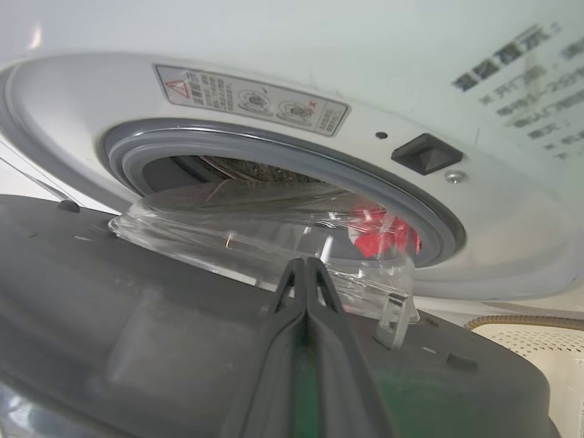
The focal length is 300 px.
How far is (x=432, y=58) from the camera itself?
0.279ft

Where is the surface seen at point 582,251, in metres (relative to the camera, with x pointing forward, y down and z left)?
(0.164, 0.018, -0.169)

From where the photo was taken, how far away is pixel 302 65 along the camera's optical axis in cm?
10.1

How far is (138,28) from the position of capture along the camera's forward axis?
0.105 metres

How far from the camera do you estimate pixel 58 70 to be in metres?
0.139

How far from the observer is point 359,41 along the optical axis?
87mm

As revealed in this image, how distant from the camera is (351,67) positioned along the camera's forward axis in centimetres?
9.6

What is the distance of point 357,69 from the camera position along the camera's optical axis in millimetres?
96

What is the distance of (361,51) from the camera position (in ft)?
0.295

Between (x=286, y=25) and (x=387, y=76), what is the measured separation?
0.034 m

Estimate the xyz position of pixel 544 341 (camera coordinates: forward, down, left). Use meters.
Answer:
(0.361, 0.158, -0.328)

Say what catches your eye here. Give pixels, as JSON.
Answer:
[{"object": "door", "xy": [90, 305]}]
